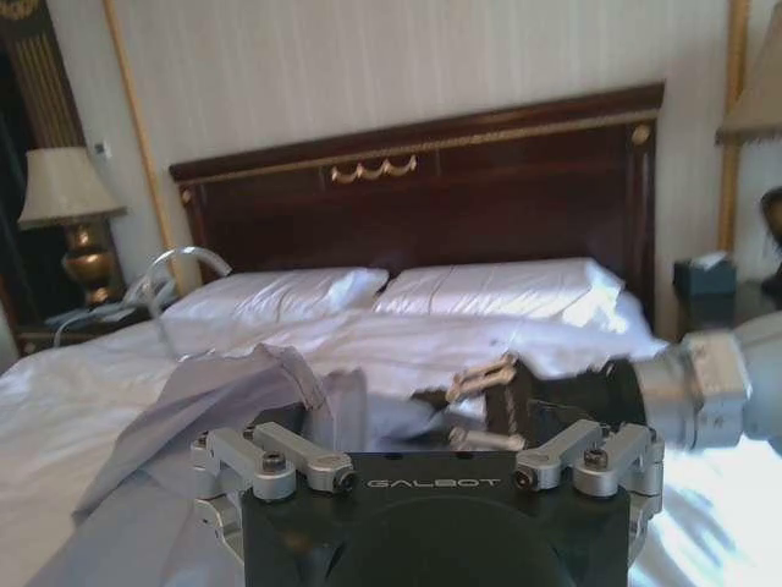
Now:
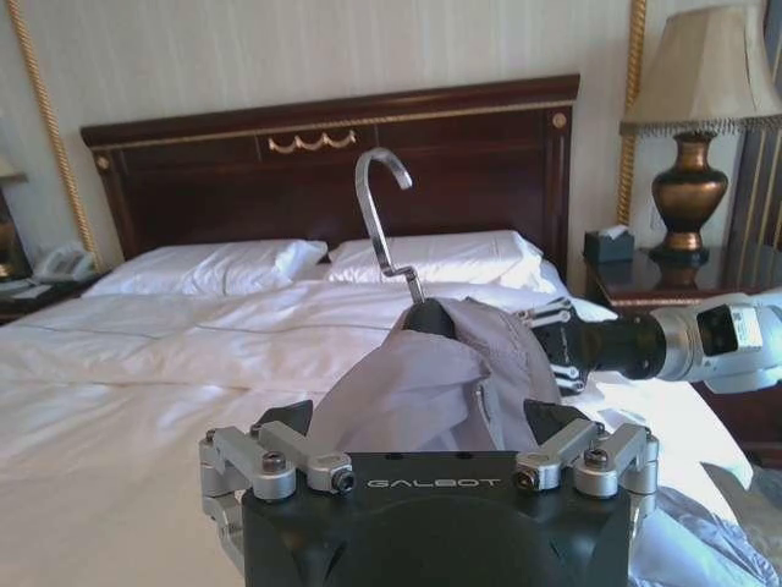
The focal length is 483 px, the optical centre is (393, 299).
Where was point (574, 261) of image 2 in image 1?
[663, 294]
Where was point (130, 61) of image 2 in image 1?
[212, 102]
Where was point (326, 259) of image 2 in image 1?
[384, 289]
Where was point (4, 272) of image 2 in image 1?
[102, 295]
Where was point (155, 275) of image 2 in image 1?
[218, 301]
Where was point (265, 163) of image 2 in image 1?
[329, 193]
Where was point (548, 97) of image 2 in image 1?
[626, 110]
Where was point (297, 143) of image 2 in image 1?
[358, 172]
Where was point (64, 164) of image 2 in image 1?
[157, 198]
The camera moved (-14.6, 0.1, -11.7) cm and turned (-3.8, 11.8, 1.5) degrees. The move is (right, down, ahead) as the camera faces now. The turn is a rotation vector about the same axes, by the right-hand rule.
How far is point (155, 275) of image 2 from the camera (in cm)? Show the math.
In image 1: (218, 301)
Lens distortion: small
With the camera's turn undone = (218, 301) rotated by (3.8, -11.8, -1.5) degrees = (94, 274)
Shift in x = 94 - 155 = -61 px
Pixels from centre = 94 - 393 = -299 px
Depth = (focal length * move right - pixels from centre * move ahead) / shift = (483 * (-14.6) - (-299) * (-11.7)) / (-61) = (-7051.8 - 3498.3) / (-61) = -10550.1 / (-61) = 173.0 cm
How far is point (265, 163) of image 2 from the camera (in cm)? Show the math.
In image 1: (329, 193)
Lens distortion: small
With the camera's turn undone = (329, 193) rotated by (3.8, -11.8, -1.5) degrees = (218, 156)
Shift in x = 218 - 265 = -47 px
Pixels from centre = 218 - 393 = -175 px
Depth = (focal length * move right - pixels from centre * move ahead) / shift = (483 * (-14.6) - (-175) * (-11.7)) / (-47) = (-7051.8 - 2047.5) / (-47) = -9099.3 / (-47) = 193.6 cm
